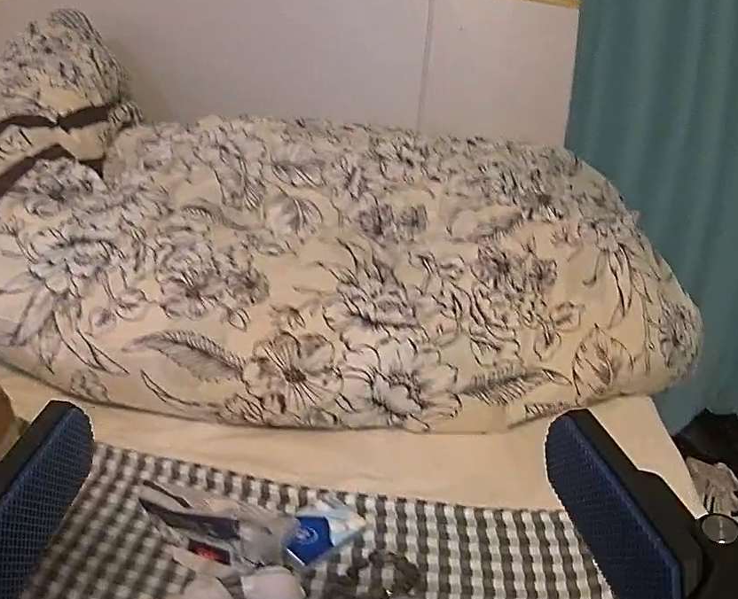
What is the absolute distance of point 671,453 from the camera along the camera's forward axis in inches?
22.47

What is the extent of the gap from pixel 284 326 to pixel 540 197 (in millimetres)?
411

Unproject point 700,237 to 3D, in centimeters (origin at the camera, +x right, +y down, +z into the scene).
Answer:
(86.6, -14.1, 123.2)

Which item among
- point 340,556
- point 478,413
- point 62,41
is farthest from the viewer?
point 62,41

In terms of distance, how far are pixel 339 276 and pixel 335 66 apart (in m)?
0.709

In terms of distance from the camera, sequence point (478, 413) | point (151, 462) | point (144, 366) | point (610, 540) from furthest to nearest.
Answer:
1. point (478, 413)
2. point (144, 366)
3. point (151, 462)
4. point (610, 540)

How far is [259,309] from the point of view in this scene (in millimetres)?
591

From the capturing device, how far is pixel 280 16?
1109 millimetres

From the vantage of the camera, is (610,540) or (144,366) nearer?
(610,540)

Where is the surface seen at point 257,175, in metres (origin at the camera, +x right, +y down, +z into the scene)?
(-0.157, -0.176, 0.750)

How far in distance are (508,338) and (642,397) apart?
0.816 feet

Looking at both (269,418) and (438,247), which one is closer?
(269,418)

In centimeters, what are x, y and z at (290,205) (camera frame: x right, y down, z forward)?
(-10.7, -13.0, 74.1)

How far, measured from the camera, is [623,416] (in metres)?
0.640

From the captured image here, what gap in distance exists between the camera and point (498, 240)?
2.224 feet

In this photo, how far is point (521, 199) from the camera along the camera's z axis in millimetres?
736

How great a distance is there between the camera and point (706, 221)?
3.975 feet

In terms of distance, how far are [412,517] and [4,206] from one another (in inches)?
23.48

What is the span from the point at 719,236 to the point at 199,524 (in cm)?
139.1

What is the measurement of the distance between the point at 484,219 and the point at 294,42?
0.710 m

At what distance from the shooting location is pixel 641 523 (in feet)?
0.268

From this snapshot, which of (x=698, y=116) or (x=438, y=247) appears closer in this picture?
(x=438, y=247)

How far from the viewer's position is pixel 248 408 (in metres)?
0.565
